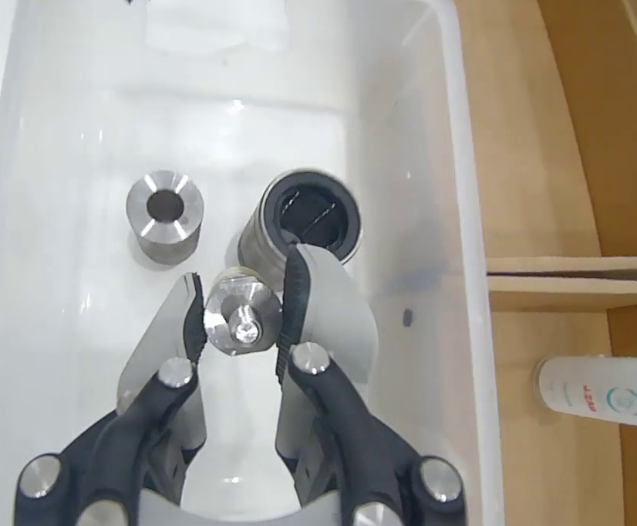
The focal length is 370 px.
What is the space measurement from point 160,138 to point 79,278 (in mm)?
103

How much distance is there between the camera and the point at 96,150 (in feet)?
0.699

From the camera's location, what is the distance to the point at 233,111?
0.819 ft

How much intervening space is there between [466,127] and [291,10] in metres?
0.106

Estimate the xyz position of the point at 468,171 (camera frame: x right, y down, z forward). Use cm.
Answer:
(6.5, -4.1, 17.6)

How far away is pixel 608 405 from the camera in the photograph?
234 mm

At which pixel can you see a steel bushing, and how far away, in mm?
(165,215), 172 mm

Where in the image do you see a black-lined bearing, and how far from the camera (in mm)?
[313, 212], 196 mm

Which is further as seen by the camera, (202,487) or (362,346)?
(202,487)

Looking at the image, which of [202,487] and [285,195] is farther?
[202,487]

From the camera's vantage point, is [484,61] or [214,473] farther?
[484,61]

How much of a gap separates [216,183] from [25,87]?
0.382 feet

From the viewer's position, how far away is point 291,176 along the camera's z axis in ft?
0.587

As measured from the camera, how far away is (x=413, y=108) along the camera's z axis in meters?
0.207

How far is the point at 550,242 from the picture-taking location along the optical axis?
31.8 centimetres

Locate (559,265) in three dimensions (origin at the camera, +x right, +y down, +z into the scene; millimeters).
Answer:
(136, 2, 230)

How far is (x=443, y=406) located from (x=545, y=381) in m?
0.146

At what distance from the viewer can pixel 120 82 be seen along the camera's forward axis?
22.2cm

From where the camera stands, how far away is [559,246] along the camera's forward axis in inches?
12.61
